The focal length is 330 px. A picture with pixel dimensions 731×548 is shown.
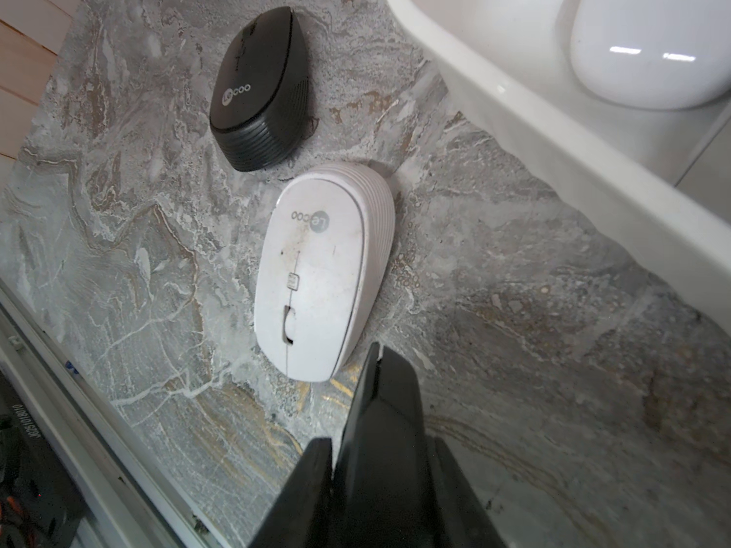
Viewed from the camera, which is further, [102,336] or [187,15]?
[187,15]

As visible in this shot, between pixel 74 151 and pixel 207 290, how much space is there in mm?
240

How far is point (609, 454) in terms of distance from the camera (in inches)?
4.30

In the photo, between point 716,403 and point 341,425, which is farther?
point 341,425

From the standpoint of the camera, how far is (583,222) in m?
0.123

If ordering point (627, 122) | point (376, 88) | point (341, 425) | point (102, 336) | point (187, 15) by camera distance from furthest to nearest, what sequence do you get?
point (187, 15) → point (102, 336) → point (376, 88) → point (341, 425) → point (627, 122)

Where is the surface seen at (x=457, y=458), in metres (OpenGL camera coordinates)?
(0.037, -0.068, -0.130)

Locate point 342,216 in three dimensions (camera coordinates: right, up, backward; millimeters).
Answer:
(-9, 23, -137)

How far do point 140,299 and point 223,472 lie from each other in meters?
0.129

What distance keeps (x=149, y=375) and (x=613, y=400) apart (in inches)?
9.96

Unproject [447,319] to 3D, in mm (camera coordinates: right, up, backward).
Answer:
(36, -18, -140)

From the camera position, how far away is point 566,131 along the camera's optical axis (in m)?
0.068

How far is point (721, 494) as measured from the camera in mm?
96

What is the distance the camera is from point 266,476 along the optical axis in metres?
0.169

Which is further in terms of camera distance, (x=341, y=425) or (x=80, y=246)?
(x=80, y=246)

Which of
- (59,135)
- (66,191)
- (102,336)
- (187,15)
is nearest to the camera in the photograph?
(102,336)

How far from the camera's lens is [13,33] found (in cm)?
39.2

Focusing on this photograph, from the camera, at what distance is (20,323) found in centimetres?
33.3

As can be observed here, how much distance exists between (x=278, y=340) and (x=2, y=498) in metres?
0.252

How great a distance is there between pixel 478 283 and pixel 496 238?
0.76 inches

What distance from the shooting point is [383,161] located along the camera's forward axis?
167 mm

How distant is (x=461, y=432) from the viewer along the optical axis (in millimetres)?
130

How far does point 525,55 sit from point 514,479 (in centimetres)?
16.4
